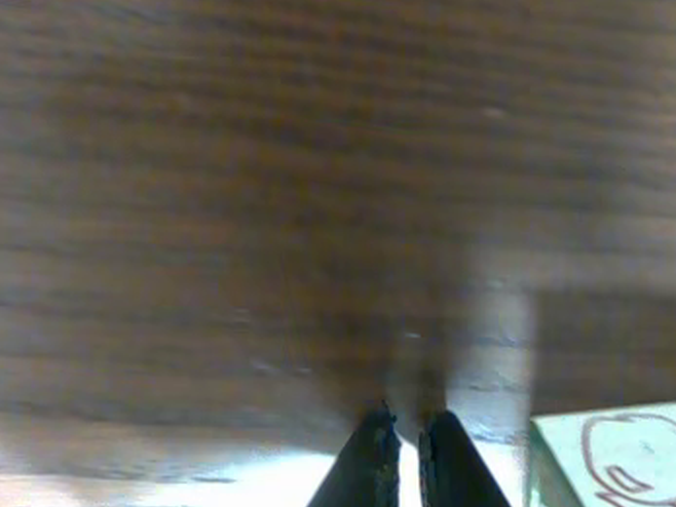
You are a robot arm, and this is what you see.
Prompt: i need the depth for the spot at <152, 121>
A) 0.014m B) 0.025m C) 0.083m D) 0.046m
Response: C) 0.083m

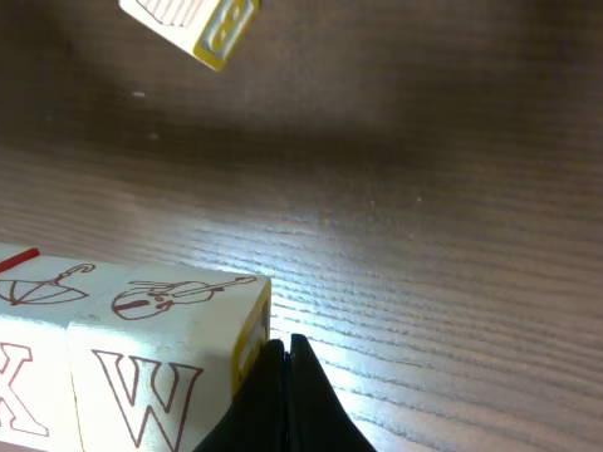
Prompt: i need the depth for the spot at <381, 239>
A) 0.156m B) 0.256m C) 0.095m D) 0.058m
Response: A) 0.156m

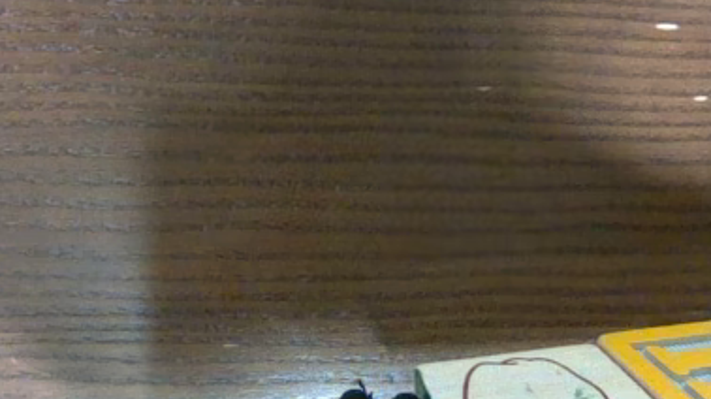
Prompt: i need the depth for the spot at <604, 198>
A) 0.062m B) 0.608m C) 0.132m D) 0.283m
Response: C) 0.132m

